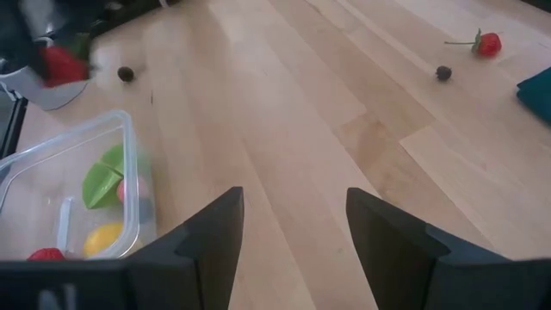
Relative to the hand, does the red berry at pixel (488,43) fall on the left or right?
Right
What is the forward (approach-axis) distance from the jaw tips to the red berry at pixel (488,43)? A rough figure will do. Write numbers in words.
Nine inches
